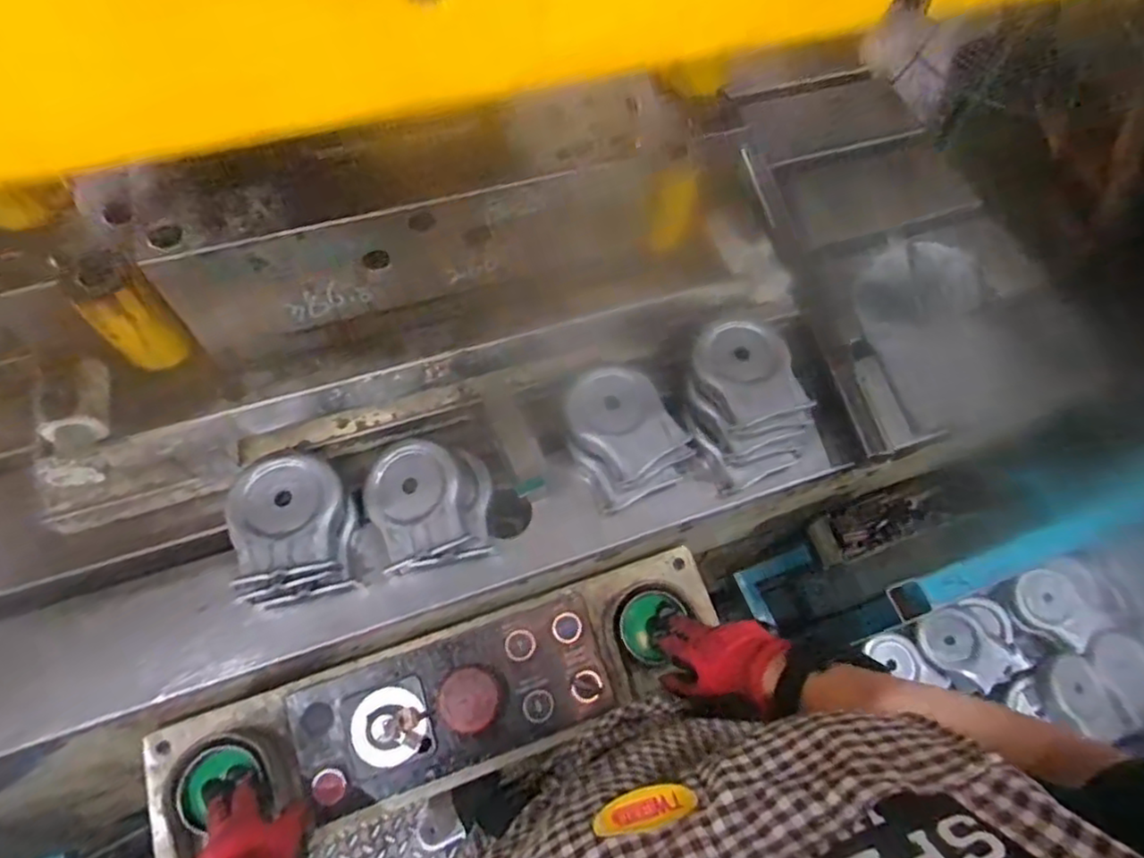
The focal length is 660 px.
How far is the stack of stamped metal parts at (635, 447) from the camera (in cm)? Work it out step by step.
Edges: (584, 373), (659, 490)
Real size ≈ 14.7 cm
Size in the image = √((659 − 584)² + (490 − 373)²) = 139 px
Distance = focal length × real size ÷ size in the image = 660 × 14.7 ÷ 139 = 69.8 cm
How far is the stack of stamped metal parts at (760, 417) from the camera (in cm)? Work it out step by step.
Edges: (709, 326), (779, 473)
Real size ≈ 17.3 cm
Size in the image = √((779 − 709)² + (473 − 326)²) = 163 px
Distance = focal length × real size ÷ size in the image = 660 × 17.3 ÷ 163 = 70.0 cm
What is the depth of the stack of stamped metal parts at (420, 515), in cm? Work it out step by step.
Edges: (426, 439), (426, 568)
Real size ≈ 12.8 cm
Size in the image = 568 − 439 = 129 px
Distance = focal length × real size ÷ size in the image = 660 × 12.8 ÷ 129 = 65.5 cm
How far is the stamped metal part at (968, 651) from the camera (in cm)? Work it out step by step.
Edges: (925, 614), (998, 684)
Real size ≈ 16.0 cm
Size in the image = √((998 − 925)² + (684 − 614)²) = 101 px
Distance = focal length × real size ÷ size in the image = 660 × 16.0 ÷ 101 = 104.6 cm
